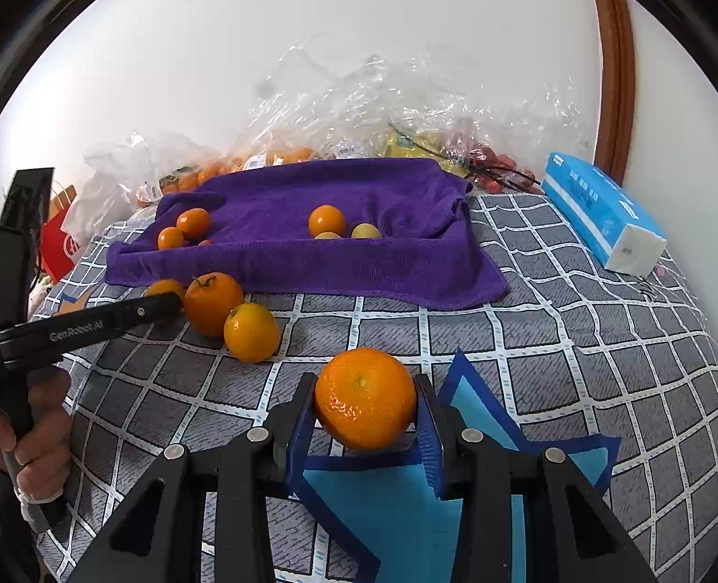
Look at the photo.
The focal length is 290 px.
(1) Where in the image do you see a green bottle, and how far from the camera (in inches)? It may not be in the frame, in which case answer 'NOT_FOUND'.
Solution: NOT_FOUND
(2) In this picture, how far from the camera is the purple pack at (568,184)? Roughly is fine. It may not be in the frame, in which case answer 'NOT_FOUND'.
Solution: NOT_FOUND
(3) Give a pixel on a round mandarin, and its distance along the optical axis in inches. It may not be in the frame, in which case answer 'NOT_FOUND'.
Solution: (365,397), 4 inches
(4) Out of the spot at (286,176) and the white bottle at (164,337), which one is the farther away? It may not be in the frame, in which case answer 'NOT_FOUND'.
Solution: NOT_FOUND
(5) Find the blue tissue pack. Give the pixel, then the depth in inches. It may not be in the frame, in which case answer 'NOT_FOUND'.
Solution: (599,216), 7 inches
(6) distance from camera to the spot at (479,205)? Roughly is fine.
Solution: 11 inches
